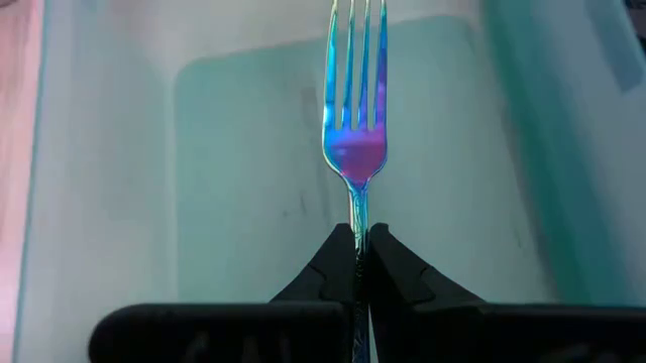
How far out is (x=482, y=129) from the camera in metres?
0.153

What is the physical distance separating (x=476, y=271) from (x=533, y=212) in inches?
1.43

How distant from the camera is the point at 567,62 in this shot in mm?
157

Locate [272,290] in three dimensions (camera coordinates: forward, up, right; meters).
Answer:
(0.146, -0.048, -0.024)

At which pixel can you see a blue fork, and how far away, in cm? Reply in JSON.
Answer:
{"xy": [356, 148], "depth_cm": 11.8}

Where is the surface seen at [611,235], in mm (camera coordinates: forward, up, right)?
(136, -22, 120)

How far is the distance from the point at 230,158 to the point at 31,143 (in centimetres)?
11.9

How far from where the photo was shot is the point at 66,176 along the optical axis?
17.4cm

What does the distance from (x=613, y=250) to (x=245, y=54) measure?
19.8 centimetres

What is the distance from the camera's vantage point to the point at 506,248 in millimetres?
137

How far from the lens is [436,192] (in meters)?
0.148

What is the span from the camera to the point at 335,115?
0.126m

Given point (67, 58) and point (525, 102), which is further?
point (67, 58)

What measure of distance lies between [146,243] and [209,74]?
3.77 inches

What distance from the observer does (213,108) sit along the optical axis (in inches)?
6.85

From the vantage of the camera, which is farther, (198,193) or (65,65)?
(65,65)

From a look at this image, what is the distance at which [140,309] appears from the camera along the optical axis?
3.7 cm

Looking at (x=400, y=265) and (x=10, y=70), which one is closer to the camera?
(x=400, y=265)
